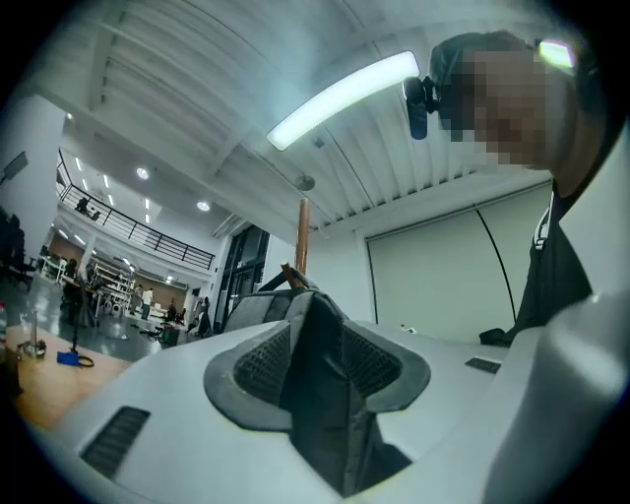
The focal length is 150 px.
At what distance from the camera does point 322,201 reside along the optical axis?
207.6 centimetres

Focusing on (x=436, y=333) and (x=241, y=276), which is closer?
(x=436, y=333)

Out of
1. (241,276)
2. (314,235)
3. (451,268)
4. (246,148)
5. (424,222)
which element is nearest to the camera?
(246,148)

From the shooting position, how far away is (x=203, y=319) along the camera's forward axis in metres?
4.173

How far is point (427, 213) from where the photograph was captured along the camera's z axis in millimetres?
1794

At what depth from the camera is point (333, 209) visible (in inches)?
88.02

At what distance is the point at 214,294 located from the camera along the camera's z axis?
4.789 meters

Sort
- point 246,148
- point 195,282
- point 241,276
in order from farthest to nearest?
point 195,282 → point 241,276 → point 246,148

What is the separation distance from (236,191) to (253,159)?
0.521 metres

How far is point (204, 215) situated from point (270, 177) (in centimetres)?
558.4

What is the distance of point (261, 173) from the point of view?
1629 mm

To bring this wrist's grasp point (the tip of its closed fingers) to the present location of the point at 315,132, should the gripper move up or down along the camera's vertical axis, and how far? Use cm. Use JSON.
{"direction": "up", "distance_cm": 115.7}

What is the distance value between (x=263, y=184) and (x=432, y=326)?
2.779 meters

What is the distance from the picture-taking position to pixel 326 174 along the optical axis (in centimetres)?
165.0

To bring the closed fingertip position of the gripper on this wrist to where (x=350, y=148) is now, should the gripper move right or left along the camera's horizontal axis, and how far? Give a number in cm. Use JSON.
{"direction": "right", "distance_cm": 35.7}

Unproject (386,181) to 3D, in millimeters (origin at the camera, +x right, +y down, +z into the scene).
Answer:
(914, -879, 1707)

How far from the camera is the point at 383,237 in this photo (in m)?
2.249

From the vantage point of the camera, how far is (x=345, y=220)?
2.438 metres

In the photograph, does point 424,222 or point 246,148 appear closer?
point 246,148

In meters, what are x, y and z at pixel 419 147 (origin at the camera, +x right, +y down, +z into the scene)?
(1.112, -1.095, 1.199)

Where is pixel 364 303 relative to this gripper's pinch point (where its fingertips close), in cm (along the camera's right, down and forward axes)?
(64.2, 65.4, 172.6)

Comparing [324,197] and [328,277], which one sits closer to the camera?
[324,197]

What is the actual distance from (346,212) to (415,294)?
157.7cm

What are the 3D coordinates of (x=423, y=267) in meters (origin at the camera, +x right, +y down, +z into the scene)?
(1.468, 0.235, 1.747)

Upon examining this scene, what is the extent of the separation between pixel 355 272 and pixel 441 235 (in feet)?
4.475

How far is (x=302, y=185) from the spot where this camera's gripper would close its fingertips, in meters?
1.389

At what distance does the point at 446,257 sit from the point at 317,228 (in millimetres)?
2107
